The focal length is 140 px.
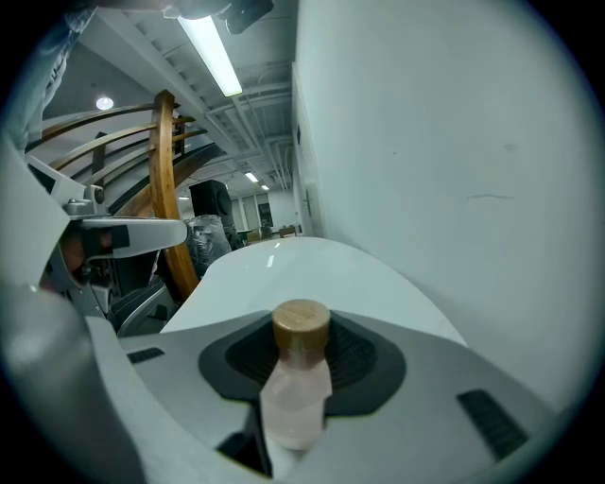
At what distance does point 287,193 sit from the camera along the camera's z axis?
12.925 feet

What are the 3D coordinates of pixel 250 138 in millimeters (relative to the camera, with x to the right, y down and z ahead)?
(-791, -1488, 1747)

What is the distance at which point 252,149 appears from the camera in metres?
2.157

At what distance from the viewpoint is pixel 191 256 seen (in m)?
1.110

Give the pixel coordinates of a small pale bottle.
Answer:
(295, 391)

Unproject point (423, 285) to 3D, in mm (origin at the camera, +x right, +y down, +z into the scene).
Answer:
(193, 74, 187)

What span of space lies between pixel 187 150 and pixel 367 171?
332.9 centimetres

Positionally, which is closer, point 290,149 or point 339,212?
point 339,212

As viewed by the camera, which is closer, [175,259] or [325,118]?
[325,118]

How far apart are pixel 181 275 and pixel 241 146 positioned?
225.7 cm

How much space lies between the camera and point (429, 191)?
0.152 metres

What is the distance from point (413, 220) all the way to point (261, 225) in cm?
418.6

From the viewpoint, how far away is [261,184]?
11.698 feet

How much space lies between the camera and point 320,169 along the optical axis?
0.710m

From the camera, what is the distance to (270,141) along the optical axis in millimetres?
1855

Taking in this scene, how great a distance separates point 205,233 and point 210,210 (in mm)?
768

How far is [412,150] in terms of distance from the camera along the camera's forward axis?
0.159 m

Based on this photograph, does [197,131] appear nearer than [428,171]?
No
